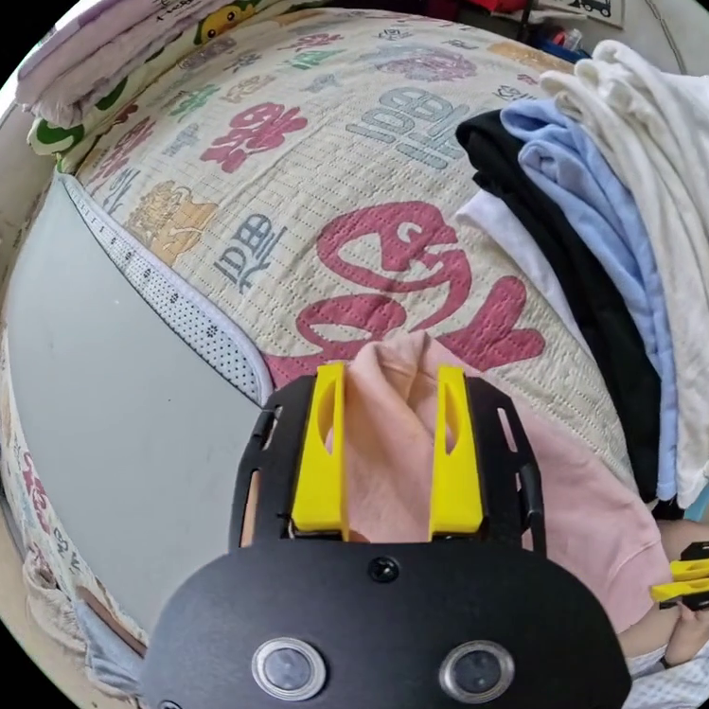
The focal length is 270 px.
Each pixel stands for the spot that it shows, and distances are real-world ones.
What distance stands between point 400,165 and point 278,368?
11.95 inches

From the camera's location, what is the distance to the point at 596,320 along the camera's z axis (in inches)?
8.17

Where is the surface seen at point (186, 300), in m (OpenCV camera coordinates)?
(-0.212, -0.067, 0.298)

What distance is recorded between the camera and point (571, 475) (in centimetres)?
20.4

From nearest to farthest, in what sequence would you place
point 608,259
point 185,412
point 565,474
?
point 608,259
point 565,474
point 185,412

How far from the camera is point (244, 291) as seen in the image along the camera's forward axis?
0.30 metres

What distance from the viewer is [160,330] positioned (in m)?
0.29

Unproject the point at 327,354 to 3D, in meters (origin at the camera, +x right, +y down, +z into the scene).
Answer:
(-0.028, 0.000, 0.272)

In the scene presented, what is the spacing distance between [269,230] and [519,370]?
0.34 m

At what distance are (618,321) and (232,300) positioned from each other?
436 millimetres

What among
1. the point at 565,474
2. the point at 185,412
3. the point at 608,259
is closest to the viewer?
the point at 608,259

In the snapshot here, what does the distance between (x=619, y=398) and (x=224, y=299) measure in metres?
0.50

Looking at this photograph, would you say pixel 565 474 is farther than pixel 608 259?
Yes

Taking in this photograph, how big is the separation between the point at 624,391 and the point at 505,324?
176mm

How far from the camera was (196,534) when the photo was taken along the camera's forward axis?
0.24m

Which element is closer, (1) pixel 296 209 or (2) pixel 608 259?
(2) pixel 608 259

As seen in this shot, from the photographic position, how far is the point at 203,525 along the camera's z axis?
24.6 cm

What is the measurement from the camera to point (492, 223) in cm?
24.6

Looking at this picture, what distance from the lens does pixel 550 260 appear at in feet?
0.73

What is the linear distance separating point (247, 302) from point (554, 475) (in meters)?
0.39

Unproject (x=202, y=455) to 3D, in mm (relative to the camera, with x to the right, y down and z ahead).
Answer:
(-173, 110, 260)

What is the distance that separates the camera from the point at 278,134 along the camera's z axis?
0.34 metres
